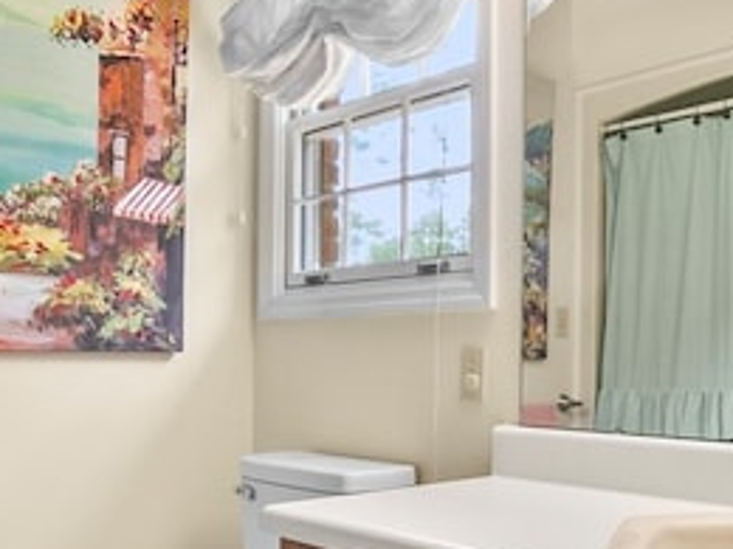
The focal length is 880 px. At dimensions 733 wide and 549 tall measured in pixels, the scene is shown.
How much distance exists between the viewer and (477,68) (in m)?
1.94

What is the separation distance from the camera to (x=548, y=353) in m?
1.72

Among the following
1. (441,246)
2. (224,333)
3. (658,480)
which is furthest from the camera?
(224,333)

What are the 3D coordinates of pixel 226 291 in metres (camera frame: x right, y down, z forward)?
(-0.37, 0.05, 2.45)

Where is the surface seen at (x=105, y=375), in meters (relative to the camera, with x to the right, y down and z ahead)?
(-0.63, 0.25, 2.22)

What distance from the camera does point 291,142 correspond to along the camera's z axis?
8.24 feet

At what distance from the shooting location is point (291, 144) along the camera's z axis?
98.8 inches

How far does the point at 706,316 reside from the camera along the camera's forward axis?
4.87 feet

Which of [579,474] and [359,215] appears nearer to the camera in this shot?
[579,474]

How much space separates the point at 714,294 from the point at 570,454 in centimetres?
39

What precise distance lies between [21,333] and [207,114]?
2.49 feet

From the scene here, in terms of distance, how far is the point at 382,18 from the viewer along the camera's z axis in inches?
79.7

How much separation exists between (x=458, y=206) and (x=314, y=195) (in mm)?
571

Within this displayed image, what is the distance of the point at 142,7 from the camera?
2.32 m

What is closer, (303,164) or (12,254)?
(12,254)

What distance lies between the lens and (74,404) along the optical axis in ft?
7.12

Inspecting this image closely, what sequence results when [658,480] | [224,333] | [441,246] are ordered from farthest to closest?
[224,333] > [441,246] > [658,480]

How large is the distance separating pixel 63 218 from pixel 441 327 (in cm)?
93

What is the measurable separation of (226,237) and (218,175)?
6.6 inches

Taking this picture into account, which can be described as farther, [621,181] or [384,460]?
[384,460]

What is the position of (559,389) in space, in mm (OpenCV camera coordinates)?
(378, 226, 1685)

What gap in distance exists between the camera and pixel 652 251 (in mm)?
1571

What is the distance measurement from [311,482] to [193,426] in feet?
1.78
